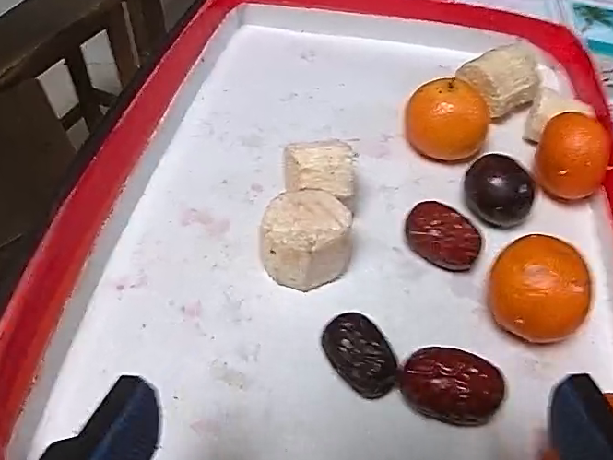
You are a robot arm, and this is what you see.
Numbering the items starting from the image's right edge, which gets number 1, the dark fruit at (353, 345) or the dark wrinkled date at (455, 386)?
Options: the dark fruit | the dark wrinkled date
the dark wrinkled date
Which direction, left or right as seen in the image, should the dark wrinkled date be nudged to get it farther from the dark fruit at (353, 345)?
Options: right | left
right
